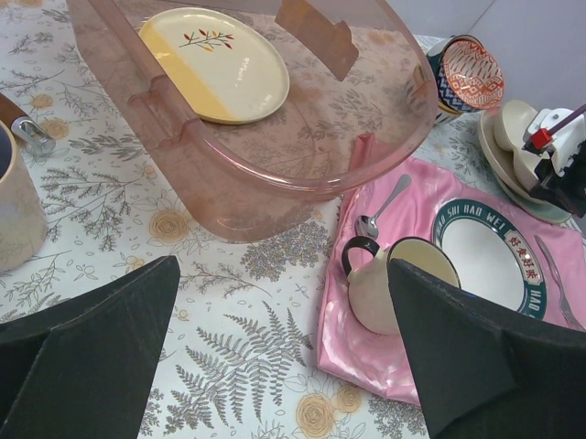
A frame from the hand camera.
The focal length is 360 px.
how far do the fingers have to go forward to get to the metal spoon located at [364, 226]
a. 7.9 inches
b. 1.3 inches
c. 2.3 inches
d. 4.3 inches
a
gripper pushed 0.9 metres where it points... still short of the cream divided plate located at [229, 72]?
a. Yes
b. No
b
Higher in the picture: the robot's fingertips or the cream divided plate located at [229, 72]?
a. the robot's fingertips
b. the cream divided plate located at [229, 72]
b
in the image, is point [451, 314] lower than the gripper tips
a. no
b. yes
b
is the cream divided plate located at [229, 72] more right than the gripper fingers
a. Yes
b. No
b
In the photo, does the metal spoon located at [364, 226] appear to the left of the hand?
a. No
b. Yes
a
